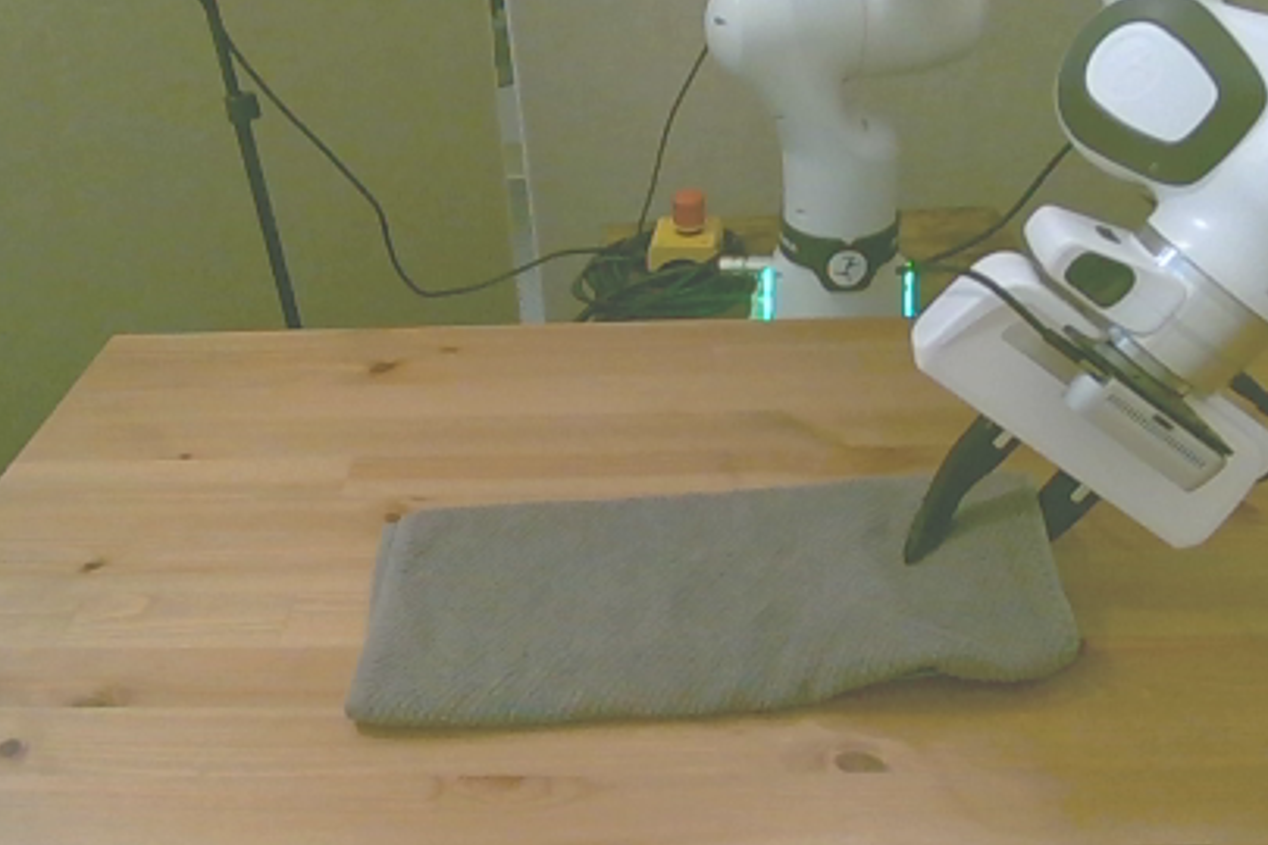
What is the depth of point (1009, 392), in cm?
64.2
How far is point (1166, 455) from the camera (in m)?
0.649
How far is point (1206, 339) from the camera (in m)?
0.594
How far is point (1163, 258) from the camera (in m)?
0.600
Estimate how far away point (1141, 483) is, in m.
0.657
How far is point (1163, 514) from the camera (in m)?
0.663
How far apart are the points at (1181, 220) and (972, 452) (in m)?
0.157
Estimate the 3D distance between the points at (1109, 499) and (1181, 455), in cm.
4.4
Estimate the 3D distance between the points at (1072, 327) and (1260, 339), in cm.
8.7
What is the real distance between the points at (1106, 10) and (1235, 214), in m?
0.126
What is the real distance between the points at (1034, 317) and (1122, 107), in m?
0.110
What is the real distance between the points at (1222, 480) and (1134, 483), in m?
0.045
